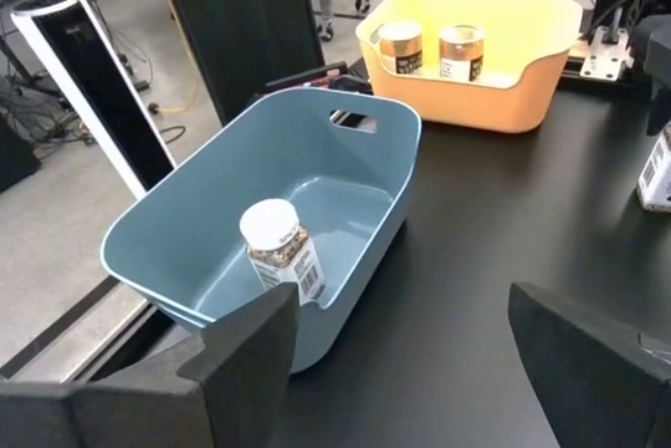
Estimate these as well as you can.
**Question:** What's the along-axis gap between the gripper tips and the white-lidded spice jar located at (281, 249)?
[a] 20.0 centimeters
[b] 31.6 centimeters
[c] 7.9 centimeters
[d] 12.6 centimeters
**Answer:** a

**Question:** Do I correct left or right to get aligned with the white-lidded spice jar located at (281, 249)?
[a] right
[b] left
**Answer:** b

